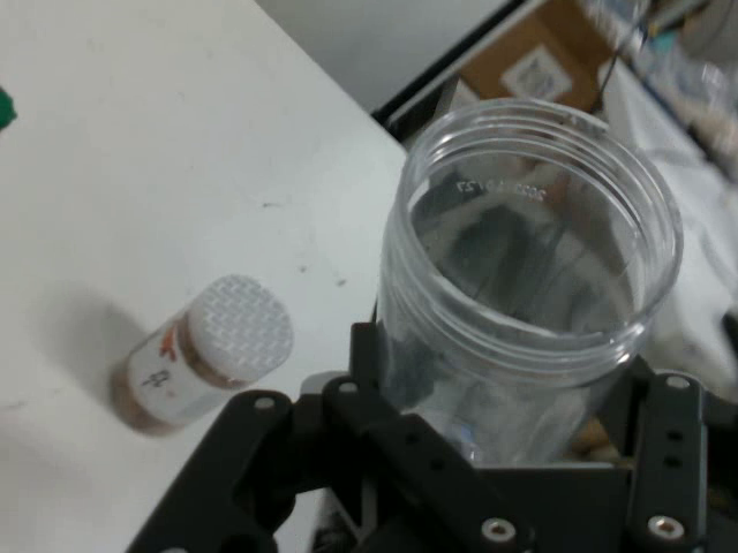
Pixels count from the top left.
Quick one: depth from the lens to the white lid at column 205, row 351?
~39.6 centimeters

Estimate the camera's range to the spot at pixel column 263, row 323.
~42.4 centimeters

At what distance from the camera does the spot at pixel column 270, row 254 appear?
~63.0 centimeters

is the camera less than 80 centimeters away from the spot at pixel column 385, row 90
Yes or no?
No

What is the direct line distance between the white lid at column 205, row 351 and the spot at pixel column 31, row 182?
~20.8 centimeters

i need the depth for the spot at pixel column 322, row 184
~73.1 centimeters

